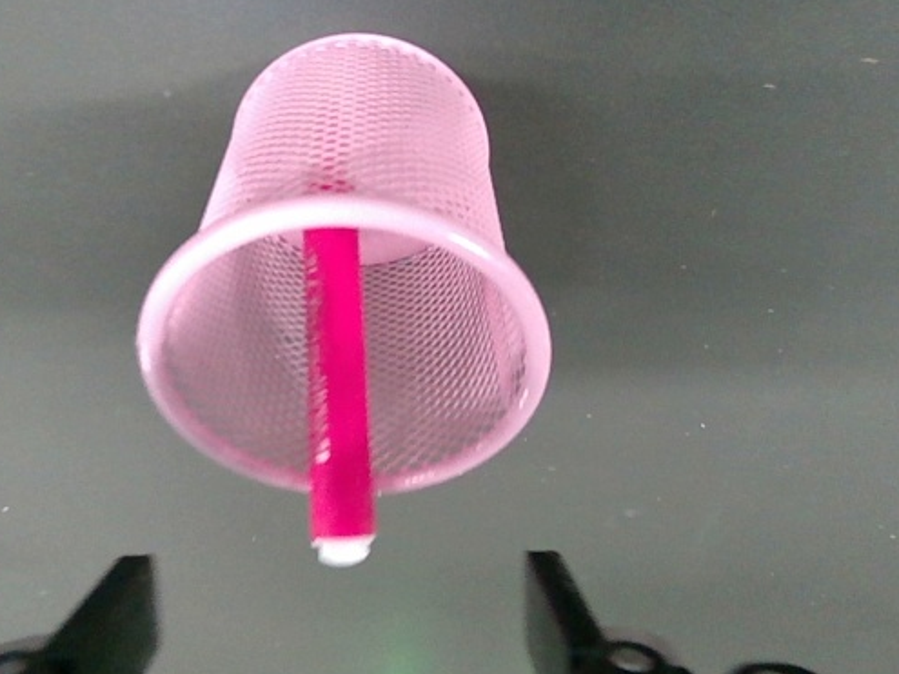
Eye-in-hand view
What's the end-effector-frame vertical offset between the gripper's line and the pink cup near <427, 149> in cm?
up: 10.4 centimetres
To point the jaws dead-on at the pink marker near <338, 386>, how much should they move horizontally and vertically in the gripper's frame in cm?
left: 0.1 centimetres and up: 5.1 centimetres
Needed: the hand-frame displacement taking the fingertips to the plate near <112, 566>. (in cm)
plate not found
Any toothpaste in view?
no
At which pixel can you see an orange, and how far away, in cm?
not visible
